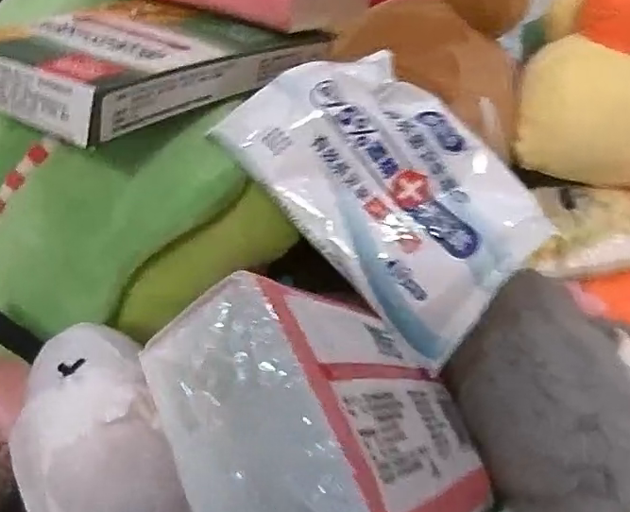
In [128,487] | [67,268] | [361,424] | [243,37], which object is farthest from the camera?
[243,37]

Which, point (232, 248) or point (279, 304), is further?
point (232, 248)

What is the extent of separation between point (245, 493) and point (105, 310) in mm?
101

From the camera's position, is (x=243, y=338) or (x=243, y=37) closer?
(x=243, y=338)

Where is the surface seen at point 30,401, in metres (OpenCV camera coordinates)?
(-0.090, 0.039, 0.163)

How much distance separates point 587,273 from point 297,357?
0.514 ft

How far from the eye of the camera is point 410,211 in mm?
196

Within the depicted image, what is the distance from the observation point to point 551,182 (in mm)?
257

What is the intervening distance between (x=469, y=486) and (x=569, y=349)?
6.5cm

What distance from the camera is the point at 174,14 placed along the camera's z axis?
0.776 feet

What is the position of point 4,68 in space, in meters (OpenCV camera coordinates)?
(-0.102, -0.069, 0.169)

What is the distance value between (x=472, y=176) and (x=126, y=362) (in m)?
0.129

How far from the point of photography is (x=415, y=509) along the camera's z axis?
0.131 m

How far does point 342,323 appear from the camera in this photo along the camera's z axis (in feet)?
0.524

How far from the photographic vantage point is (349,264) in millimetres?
196

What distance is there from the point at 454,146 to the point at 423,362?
77 millimetres

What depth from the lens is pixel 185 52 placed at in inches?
7.67

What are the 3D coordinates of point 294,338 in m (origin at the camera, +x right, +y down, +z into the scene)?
(-0.005, 0.019, 0.135)

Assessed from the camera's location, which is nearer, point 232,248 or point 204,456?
point 204,456

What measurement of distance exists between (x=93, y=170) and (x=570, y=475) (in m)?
0.204

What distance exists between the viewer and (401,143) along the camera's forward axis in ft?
0.650

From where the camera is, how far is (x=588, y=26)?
227 millimetres

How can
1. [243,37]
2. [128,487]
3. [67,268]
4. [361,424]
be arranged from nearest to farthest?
1. [361,424]
2. [128,487]
3. [67,268]
4. [243,37]
